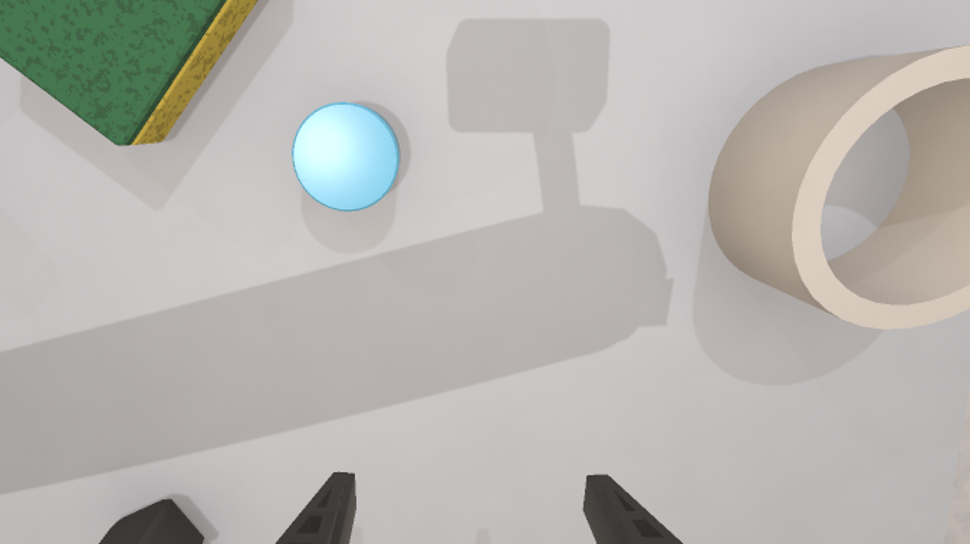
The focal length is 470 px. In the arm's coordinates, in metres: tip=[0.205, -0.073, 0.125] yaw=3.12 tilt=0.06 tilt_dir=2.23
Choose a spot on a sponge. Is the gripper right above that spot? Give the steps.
Sponge: pixel (118, 17)
Where the gripper would land: (442, 315)
Offset right in the image ≈ -0.108 m
Offset up in the image ≈ 0.119 m
Image right, in the arm's axes = (cos(yaw), sin(yaw)) = (cos(3.12), sin(3.12)) = (-1.000, 0.022)
Image up, in the arm's axes = (-sin(yaw), cos(yaw)) = (-0.022, -1.000)
Move = offset right · image right + offset up · image up = -0.108 · (-1.000, 0.022) + 0.119 · (-0.022, -1.000) = (0.105, -0.121) m
Target = tip + move = (0.205, -0.073) + (0.105, -0.121) = (0.310, -0.194) m
Length of the move = √(0.105² + (-0.121)²) = 0.160 m
Lined up (within 0.02 m)? 0.160 ≥ 0.02, so no
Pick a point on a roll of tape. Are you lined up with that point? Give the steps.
Roll of tape: pixel (939, 205)
Where the gripper would land: (442, 315)
Offset right in the image ≈ 0.200 m
Offset up in the image ≈ 0.052 m
Image right, in the arm's axes = (cos(yaw), sin(yaw)) = (cos(3.12), sin(3.12)) = (-1.000, 0.022)
Image up, in the arm's axes = (-sin(yaw), cos(yaw)) = (-0.022, -1.000)
Move = offset right · image right + offset up · image up = 0.200 · (-1.000, 0.022) + 0.052 · (-0.022, -1.000) = (-0.201, -0.048) m
Target = tip + move = (0.205, -0.073) + (-0.201, -0.048) = (0.004, -0.121) m
Length of the move = √((-0.201)² + (-0.048)²) = 0.207 m
Lined up (within 0.02 m)? 0.207 ≥ 0.02, so no
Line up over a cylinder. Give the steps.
Cylinder: pixel (345, 155)
Where the gripper would land: (442, 315)
Offset right in the image ≈ -0.038 m
Offset up in the image ≈ 0.074 m
Image right, in the arm's axes = (cos(yaw), sin(yaw)) = (cos(3.12), sin(3.12)) = (-1.000, 0.022)
Image up, in the arm's axes = (-sin(yaw), cos(yaw)) = (-0.022, -1.000)
Move = offset right · image right + offset up · image up = -0.038 · (-1.000, 0.022) + 0.074 · (-0.022, -1.000) = (0.036, -0.075) m
Target = tip + move = (0.205, -0.073) + (0.036, -0.075) = (0.241, -0.148) m
Length of the move = √(0.036² + (-0.075)²) = 0.083 m
Lined up to begin with (within 0.02 m)? 0.083 ≥ 0.02, so no
